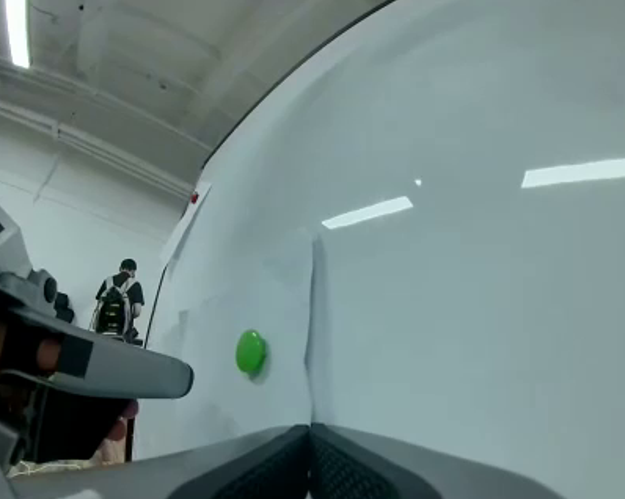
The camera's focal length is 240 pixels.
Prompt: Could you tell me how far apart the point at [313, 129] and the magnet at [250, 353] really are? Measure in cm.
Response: Estimated: 20.4 cm.

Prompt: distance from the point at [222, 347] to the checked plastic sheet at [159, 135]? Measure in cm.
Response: I don't see any checked plastic sheet in this image.

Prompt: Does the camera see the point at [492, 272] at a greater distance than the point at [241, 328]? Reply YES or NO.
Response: NO

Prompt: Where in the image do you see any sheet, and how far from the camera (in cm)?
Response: [280, 394], 11.9 cm

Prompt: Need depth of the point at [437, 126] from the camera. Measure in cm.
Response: Somewhere near 12.1 cm.

